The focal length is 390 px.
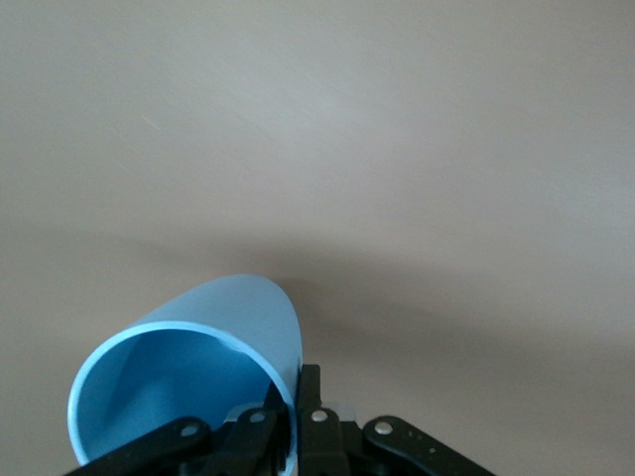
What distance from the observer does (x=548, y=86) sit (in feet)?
0.883

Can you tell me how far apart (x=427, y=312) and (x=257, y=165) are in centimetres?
17.1

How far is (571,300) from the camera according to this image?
0.293m

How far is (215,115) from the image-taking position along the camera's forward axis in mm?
267

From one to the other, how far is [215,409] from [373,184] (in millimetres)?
178

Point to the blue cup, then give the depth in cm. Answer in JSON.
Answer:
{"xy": [188, 368], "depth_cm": 19.7}

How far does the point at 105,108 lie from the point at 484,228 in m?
0.287

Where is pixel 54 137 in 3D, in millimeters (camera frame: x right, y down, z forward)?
(-188, -74, 269)

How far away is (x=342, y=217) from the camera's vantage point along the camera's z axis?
28.4 centimetres

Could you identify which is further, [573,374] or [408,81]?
[573,374]

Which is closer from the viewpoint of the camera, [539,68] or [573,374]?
[539,68]

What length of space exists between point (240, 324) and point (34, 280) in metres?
0.232

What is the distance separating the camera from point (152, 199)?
0.278 metres

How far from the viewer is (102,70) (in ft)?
0.861

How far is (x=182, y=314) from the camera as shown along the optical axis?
13.7cm

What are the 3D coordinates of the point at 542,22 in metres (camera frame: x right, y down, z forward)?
(0.152, -0.151, 0.261)

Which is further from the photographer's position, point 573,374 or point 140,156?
point 573,374

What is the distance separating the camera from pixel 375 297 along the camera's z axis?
0.976ft
